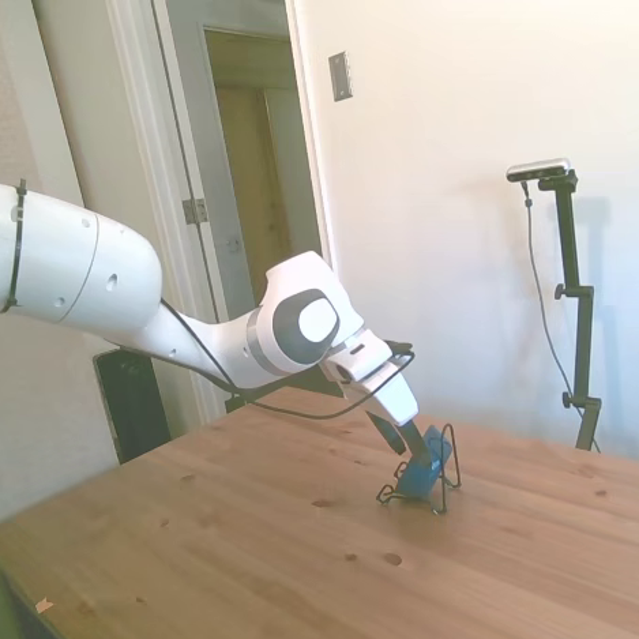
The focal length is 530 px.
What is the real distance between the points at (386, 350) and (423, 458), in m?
0.176
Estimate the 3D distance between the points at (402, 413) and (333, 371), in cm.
11.2
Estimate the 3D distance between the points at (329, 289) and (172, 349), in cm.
21.1
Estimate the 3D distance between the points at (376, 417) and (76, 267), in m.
0.494
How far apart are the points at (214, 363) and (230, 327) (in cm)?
5.0
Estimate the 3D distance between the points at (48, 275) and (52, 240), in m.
0.029
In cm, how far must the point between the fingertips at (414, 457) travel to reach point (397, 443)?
4.4
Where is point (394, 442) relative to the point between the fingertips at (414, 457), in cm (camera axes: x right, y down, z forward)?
-2.9, -1.6, 3.2
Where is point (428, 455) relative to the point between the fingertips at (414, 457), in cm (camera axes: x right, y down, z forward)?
1.5, -1.3, -4.7
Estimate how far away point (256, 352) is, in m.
0.644
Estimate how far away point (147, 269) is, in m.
0.501
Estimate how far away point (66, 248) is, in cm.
44.6
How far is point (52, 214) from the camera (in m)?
0.447
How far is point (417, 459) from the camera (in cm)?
75.1
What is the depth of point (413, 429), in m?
0.739
